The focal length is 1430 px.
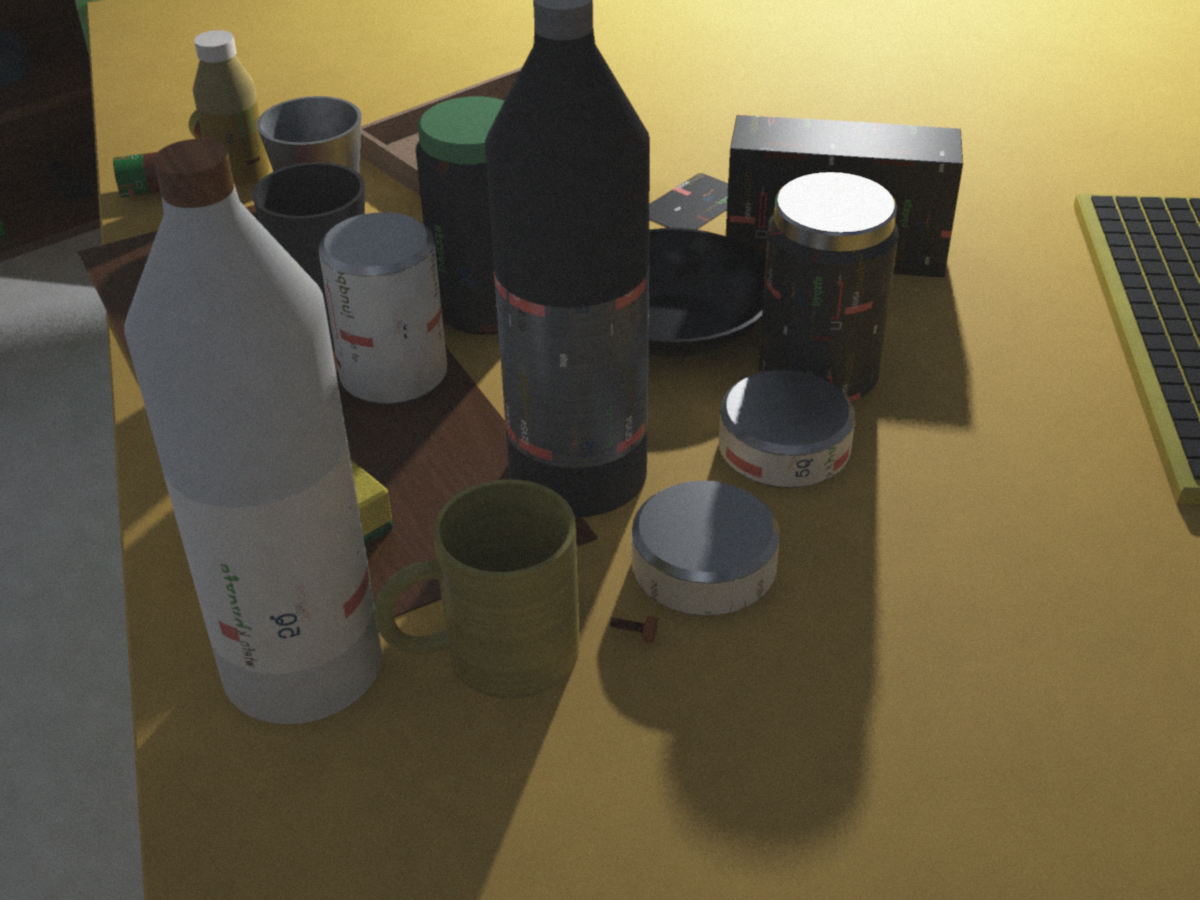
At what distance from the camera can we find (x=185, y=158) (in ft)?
1.93

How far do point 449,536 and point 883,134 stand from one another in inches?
19.43

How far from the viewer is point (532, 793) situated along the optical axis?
2.371ft

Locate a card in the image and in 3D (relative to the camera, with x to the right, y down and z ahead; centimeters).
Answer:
(691,203), at (7.5, -20.1, 116.5)

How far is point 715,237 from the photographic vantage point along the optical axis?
1059mm

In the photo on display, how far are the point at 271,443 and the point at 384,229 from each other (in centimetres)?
32.2

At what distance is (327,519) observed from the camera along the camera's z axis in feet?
2.25

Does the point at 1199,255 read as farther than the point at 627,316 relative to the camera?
Yes

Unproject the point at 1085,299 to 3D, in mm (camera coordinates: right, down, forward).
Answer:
(357, -111, 1053)

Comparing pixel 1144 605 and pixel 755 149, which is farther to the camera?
pixel 755 149

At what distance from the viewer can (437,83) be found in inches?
52.83

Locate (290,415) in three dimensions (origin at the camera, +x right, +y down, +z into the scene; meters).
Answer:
(-0.138, -0.015, 0.637)

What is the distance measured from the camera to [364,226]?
93.2 cm

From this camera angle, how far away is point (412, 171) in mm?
1174

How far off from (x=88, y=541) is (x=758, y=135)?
3.585ft

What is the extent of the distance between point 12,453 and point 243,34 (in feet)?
2.49

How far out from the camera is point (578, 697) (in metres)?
0.77

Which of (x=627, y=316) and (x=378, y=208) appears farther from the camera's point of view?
(x=378, y=208)
